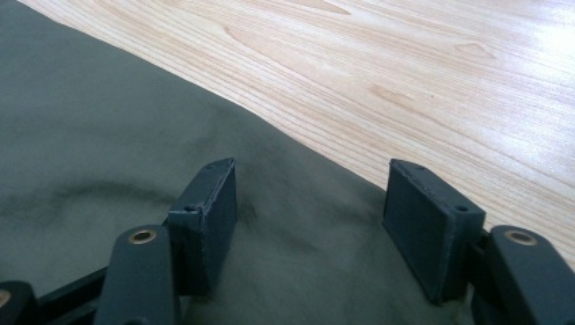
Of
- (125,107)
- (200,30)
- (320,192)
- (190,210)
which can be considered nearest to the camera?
(190,210)

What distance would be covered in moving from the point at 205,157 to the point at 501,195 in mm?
116

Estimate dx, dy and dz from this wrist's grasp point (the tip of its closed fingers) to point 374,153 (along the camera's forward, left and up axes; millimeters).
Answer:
(14, -29, 10)

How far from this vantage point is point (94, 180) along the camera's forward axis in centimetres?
9.5

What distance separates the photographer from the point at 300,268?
82mm

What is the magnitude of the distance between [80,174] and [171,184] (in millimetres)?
31

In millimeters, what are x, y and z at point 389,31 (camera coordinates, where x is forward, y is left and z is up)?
(171, -60, 76)

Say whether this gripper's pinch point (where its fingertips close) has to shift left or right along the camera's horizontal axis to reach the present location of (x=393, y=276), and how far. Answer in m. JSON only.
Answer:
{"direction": "right", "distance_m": 0.021}

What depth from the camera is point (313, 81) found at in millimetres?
148

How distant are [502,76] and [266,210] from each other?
0.146 meters

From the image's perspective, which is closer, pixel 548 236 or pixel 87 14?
pixel 548 236

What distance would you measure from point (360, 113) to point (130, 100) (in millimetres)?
102

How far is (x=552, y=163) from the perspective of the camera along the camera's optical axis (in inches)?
4.91

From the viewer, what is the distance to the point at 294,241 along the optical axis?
3.38 inches

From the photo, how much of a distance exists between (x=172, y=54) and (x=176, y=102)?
0.153 feet

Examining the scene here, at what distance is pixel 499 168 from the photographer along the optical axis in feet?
0.404

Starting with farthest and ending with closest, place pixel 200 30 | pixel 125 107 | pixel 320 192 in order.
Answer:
pixel 200 30
pixel 125 107
pixel 320 192

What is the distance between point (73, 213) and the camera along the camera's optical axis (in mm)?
90

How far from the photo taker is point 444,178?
0.394 feet

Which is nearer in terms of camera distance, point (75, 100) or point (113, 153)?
point (113, 153)

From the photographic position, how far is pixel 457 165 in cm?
12.3

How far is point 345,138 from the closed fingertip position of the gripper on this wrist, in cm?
2.9

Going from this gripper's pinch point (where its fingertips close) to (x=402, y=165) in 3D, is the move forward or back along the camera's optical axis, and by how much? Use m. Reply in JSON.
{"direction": "back", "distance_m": 0.025}

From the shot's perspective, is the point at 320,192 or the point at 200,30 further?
the point at 200,30

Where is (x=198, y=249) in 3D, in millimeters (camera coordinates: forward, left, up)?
(68, 20, -20)

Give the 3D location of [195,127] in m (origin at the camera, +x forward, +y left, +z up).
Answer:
(0.115, 0.035, 0.013)

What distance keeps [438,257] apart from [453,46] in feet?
0.461
